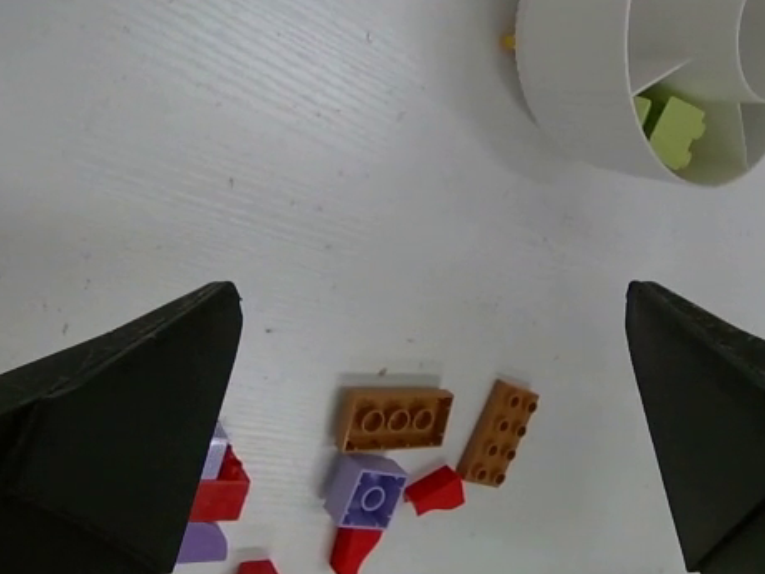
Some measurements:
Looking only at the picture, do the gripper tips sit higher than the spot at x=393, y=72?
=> no
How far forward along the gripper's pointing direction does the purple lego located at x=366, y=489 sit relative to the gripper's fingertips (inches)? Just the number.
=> 0.9
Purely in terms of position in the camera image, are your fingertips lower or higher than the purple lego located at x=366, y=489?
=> higher
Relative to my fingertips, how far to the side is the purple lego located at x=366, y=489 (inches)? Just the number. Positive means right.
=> -1.5
